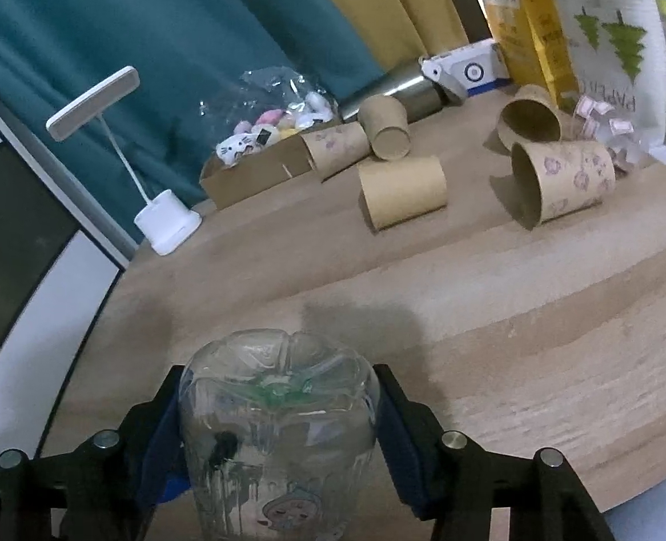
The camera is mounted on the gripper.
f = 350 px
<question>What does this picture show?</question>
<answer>A black gripper holds a clear plastic bottle over a wooden table with brown paper cups, a white lamp, a metal tumbler and a cardboard box of small colourful items in front of a teal curtain.</answer>
<question>Give the depth of point 441,433 relative to the camera. Give it in centimeters.</question>
<answer>8.2 centimeters.</answer>
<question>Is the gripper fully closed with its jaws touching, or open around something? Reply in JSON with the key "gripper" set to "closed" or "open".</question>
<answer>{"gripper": "open"}</answer>
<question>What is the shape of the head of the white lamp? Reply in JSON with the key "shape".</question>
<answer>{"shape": "long flat bar with rounded ends"}</answer>
<question>Which sits in front relative to the camera, the cup seen at 278,452 or the white desk lamp seen at 165,223?</question>
<answer>The cup.</answer>
<question>Depth reading at the table seen at 484,337, in centimeters?</question>
<answer>23.4 centimeters.</answer>
